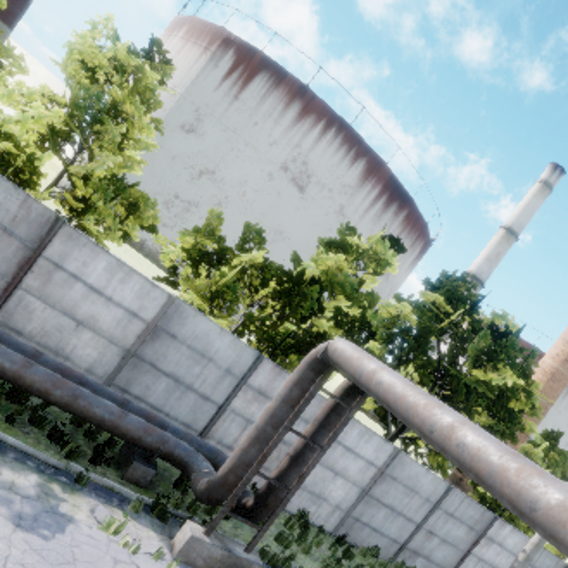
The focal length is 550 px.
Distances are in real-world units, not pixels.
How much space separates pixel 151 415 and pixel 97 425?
1.52 metres

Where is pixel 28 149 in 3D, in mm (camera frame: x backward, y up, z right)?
(-16810, 3294, -6489)

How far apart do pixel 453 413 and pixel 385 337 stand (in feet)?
38.6

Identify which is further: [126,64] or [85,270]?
[126,64]

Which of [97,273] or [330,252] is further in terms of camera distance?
[330,252]

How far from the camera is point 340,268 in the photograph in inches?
952

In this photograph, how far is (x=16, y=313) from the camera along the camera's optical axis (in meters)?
14.2

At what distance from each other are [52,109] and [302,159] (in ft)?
214

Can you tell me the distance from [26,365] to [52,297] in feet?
9.59

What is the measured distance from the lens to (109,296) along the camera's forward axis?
14532 millimetres

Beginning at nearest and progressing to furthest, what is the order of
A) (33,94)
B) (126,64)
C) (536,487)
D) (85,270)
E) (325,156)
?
(536,487) < (85,270) < (33,94) < (126,64) < (325,156)

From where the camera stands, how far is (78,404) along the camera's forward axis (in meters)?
11.9

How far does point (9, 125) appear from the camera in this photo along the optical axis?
17.2 metres

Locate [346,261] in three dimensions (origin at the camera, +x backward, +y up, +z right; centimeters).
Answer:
(-2364, 84, 273)

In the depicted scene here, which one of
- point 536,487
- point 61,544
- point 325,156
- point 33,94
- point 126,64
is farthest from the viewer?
point 325,156

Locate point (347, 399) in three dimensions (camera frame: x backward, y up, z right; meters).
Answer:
(-11.33, -2.44, 1.36)

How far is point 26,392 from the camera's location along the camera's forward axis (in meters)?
12.9

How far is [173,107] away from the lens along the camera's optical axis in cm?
8304

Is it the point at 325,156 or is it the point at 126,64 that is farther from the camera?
the point at 325,156

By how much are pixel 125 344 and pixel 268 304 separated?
5522mm

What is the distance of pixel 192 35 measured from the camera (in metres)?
87.2

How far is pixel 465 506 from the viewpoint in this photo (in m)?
18.7

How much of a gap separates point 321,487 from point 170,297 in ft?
25.2
